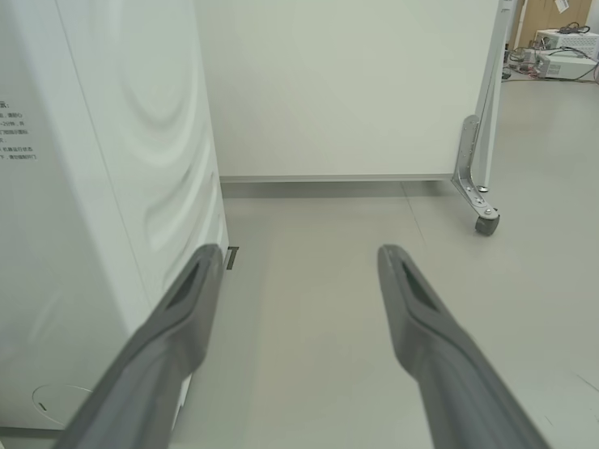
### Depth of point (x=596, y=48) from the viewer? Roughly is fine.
326 cm

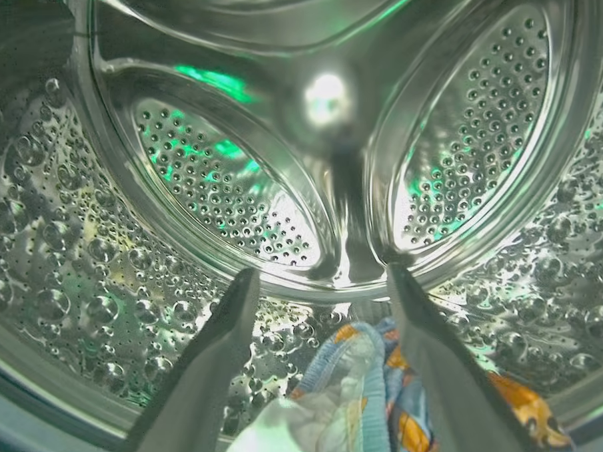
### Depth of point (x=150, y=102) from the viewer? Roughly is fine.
38 cm

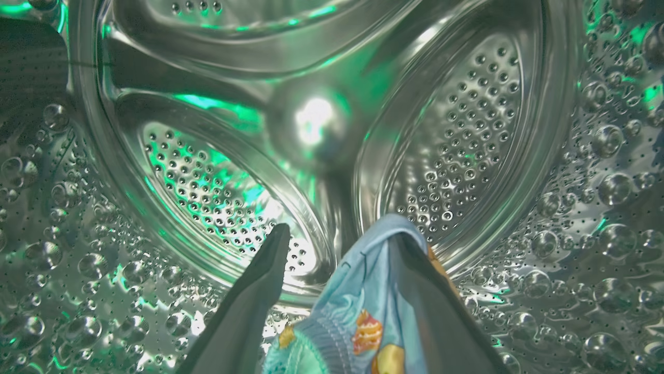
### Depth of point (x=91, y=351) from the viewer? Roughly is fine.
22 cm

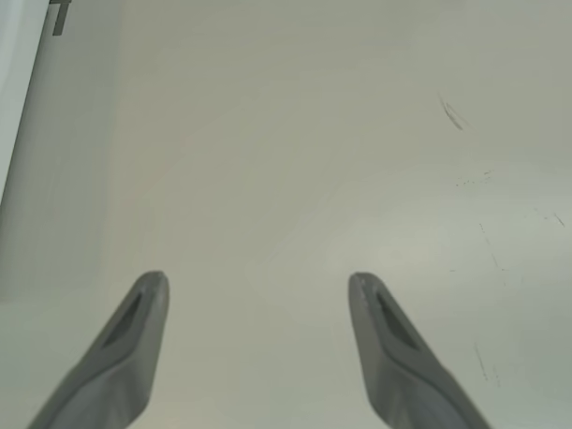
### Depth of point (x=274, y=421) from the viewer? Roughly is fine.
34 cm

